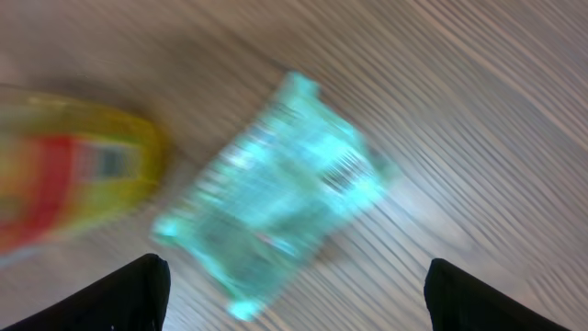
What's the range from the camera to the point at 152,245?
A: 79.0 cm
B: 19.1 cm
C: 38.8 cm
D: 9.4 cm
B
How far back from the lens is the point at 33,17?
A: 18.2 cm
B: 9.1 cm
A
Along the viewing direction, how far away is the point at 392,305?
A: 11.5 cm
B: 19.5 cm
B
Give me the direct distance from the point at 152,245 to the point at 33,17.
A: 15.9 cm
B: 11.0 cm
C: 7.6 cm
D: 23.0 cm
A
